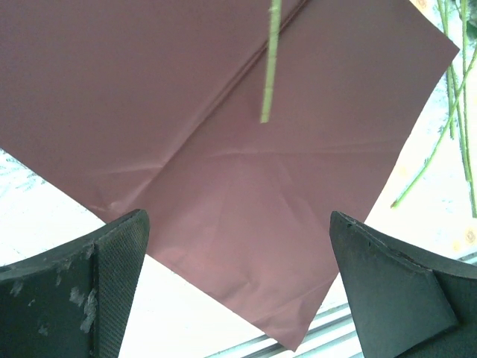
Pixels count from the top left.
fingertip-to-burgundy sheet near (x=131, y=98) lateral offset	11.4cm left
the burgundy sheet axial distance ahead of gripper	18.2cm
